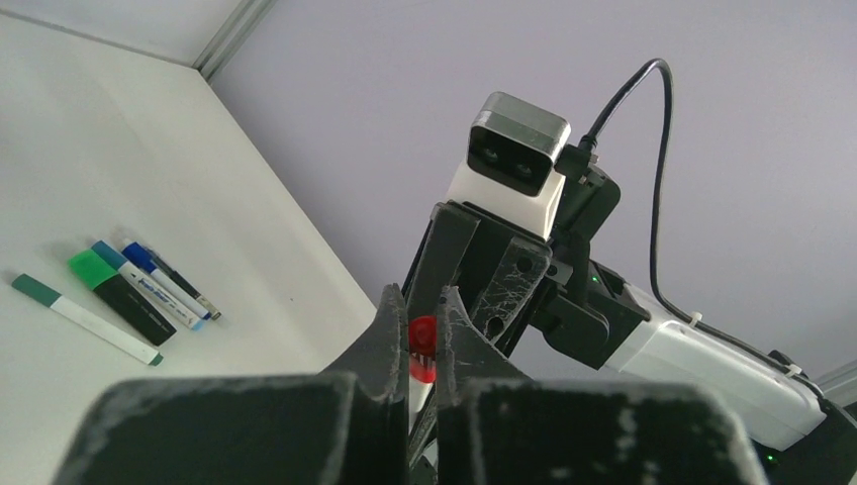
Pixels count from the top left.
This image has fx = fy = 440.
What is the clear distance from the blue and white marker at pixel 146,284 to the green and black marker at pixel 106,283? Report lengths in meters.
Roughly 0.017 metres.
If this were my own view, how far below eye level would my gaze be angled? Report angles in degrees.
Roughly 19 degrees.
